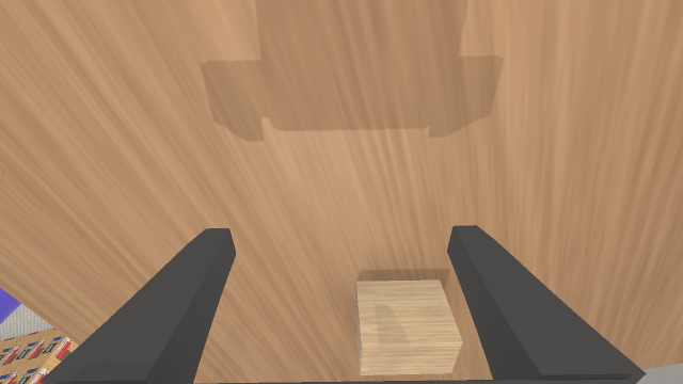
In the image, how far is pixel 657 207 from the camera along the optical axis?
17.9 centimetres

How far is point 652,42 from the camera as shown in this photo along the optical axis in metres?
0.13

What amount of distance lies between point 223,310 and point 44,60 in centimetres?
17.2

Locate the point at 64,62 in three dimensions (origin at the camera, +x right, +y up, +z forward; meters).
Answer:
(-0.117, 0.055, 0.130)

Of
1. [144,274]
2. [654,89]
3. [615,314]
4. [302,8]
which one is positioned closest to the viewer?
[302,8]

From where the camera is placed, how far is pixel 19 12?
12.0cm

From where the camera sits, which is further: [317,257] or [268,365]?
[268,365]

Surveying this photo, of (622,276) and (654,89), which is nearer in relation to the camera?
(654,89)

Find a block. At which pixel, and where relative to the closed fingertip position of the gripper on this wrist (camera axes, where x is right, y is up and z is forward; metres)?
(404, 328), offset (0.036, -0.061, 0.069)

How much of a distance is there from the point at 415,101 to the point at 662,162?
139mm

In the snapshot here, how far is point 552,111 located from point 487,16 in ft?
0.19

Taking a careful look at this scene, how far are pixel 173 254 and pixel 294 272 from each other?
75 mm

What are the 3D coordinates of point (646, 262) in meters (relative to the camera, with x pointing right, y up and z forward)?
(0.201, -0.047, 0.204)

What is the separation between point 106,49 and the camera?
0.421 ft

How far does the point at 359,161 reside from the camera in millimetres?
159

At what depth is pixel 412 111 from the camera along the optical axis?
0.476 feet

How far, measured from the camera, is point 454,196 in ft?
0.56

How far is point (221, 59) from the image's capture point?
0.430 feet
